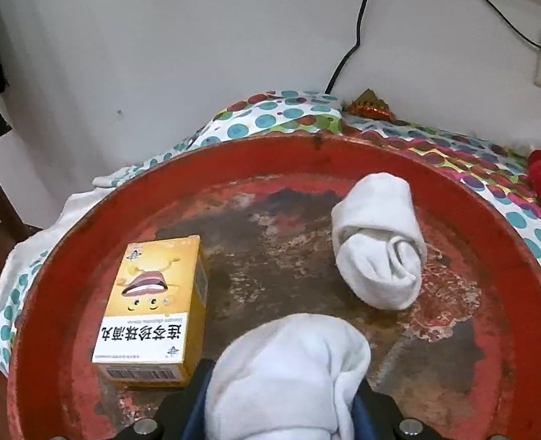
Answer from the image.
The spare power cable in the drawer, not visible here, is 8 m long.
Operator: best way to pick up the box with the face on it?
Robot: Grip gently by its sides, don't crush it.
Operator: Figure out the depth difference between the yellow carton located at (153, 311) and the closer rolled white sock located at (291, 401)
No need to be exact.
Robot: 3 in
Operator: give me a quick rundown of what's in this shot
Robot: A round red tray with a worn, dark center holds a small yellow box with a cartoon face and two white cloth bundles, on a table with a colorful dotted cover against a plain pale wall.
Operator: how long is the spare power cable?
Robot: The spare power cable is 8 m long.
